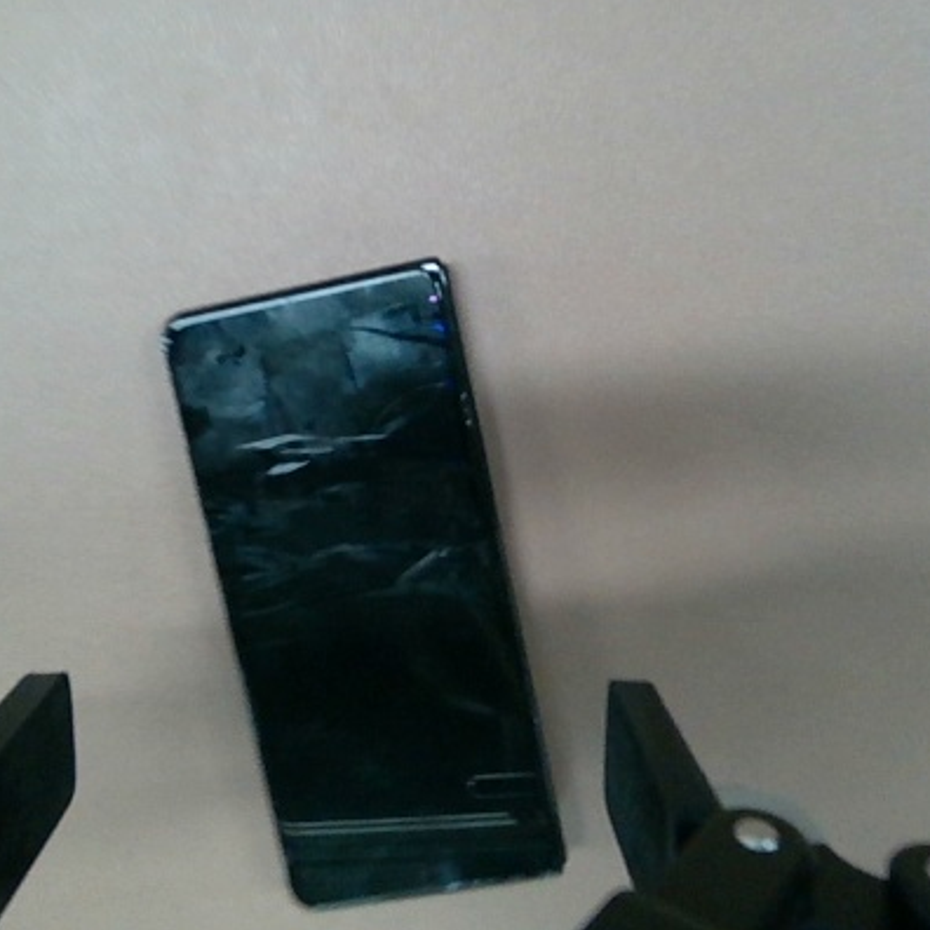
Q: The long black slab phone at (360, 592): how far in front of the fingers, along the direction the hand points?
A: 6.4 cm forward.
